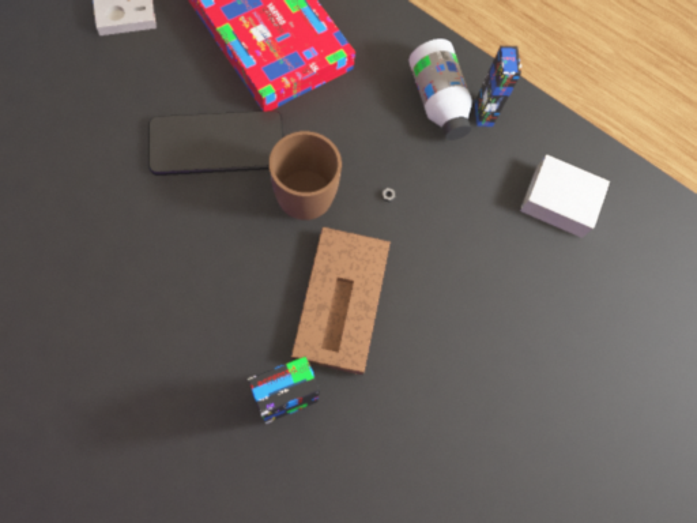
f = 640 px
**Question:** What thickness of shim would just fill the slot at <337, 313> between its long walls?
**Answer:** Approx. 18 millimeters.

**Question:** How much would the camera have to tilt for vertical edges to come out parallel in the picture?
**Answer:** Approx. 71 degrees.

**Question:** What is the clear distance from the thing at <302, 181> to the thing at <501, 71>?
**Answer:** Approx. 187 millimeters.

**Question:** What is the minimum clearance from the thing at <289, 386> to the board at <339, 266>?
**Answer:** Approx. 10 millimeters.

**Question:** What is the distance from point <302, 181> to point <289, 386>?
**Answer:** Approx. 254 millimeters.

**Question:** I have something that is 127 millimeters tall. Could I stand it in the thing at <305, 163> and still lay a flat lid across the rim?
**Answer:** No.

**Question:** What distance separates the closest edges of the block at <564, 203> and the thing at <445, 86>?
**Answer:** Approx. 88 millimeters.

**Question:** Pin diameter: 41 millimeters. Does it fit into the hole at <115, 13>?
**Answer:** No.

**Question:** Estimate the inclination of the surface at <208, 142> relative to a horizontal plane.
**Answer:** Approx. 0 degrees.

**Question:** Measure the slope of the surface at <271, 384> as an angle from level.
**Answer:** Approx. 0 degrees.

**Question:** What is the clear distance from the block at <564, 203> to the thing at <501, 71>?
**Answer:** Approx. 71 millimeters.

